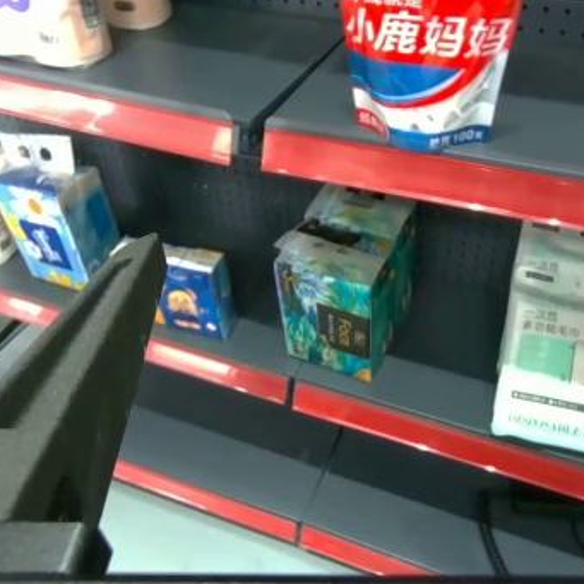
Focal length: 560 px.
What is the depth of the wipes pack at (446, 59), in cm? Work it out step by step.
True size ≈ 12.7 cm
Edge pixels: (350, 59), (506, 59)
Size in pixels = 506 - 350 = 156 px
Depth = focal length × true size / size in pixels = 560 × 12.7 / 156 = 45.6 cm
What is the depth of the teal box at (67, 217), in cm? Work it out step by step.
True size ≈ 14.8 cm
Edge pixels: (17, 242), (107, 199)
Size in pixels = √((107 - 17)² + (242 - 199)²) = 100 px
Depth = focal length × true size / size in pixels = 560 × 14.8 / 100 = 82.9 cm
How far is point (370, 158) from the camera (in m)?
0.498
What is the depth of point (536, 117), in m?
0.529
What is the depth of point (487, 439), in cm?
70.7
